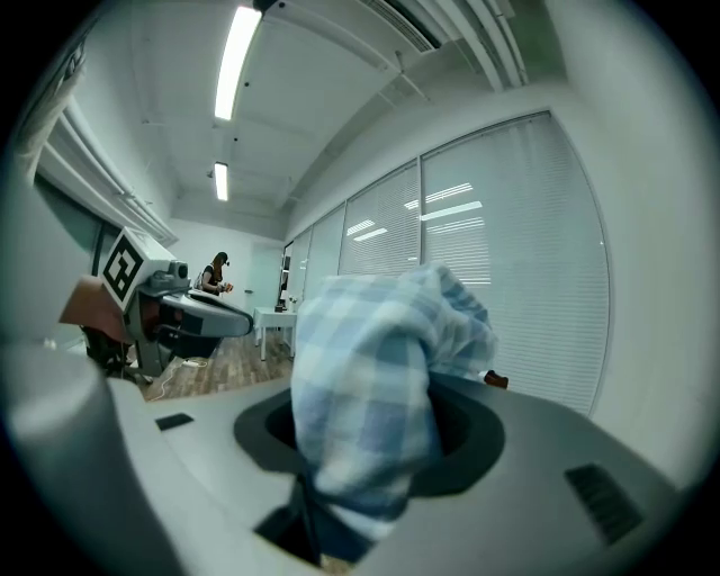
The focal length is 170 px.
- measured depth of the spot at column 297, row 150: 223.6 cm
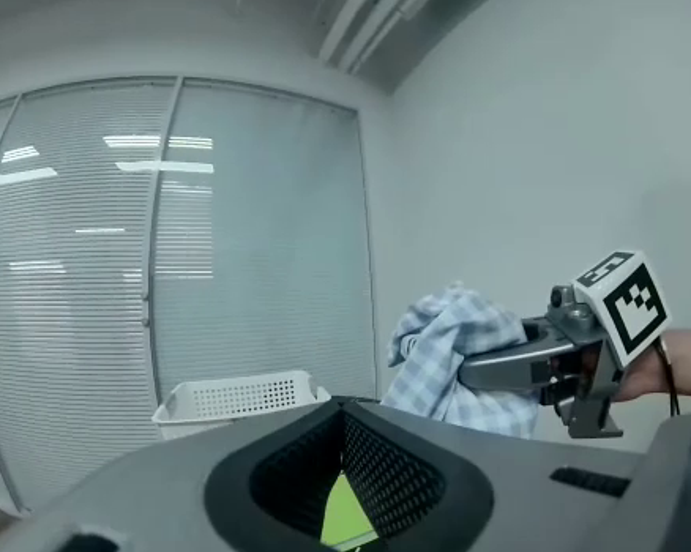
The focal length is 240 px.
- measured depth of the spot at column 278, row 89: 112.7 cm
